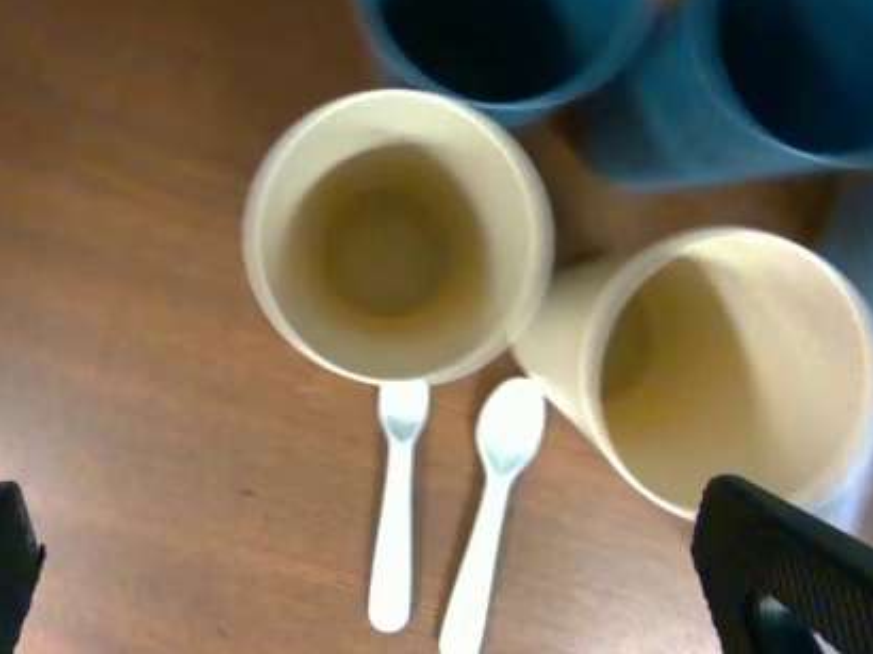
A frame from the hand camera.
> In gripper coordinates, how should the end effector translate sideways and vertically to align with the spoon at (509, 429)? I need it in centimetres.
right by 7.3, then down by 16.7
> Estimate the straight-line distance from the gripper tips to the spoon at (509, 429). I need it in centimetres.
29.1
